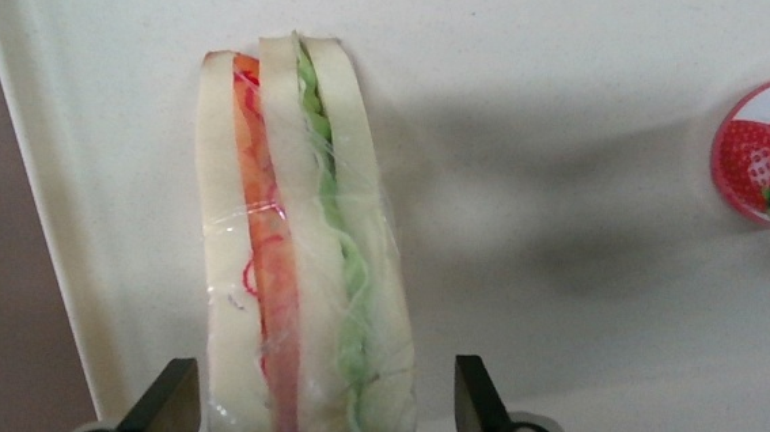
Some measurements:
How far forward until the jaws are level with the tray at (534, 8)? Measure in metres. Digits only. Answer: 0.024
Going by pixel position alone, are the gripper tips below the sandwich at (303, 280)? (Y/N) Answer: Y
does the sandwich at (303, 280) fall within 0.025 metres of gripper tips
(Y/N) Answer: N
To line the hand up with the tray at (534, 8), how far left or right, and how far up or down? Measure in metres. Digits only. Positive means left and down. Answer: [-0.068, -0.105]
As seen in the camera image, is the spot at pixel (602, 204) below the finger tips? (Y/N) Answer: N
